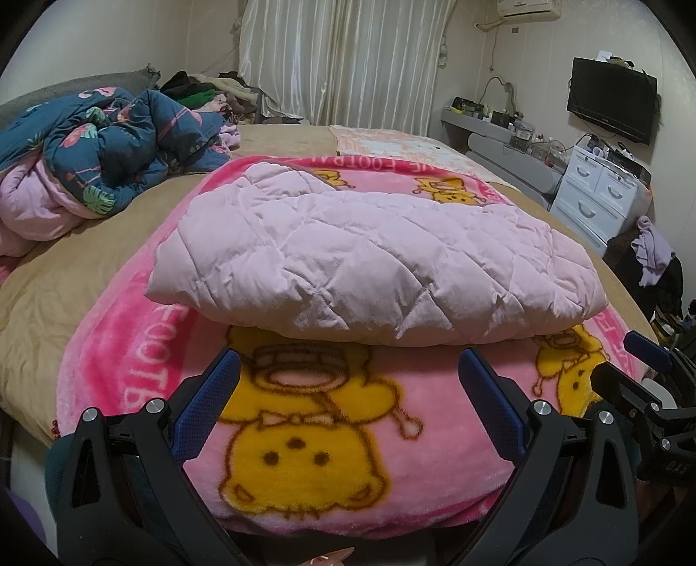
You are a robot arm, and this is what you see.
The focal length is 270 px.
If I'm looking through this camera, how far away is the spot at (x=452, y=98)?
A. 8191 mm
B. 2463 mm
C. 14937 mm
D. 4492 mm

B

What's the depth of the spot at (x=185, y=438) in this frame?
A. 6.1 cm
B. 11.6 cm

A

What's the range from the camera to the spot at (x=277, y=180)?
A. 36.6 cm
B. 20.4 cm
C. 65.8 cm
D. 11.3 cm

A

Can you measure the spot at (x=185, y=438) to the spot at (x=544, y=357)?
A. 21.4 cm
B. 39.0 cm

B

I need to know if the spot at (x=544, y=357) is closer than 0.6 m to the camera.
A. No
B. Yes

B

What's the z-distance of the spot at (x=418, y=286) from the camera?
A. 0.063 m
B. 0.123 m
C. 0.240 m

C

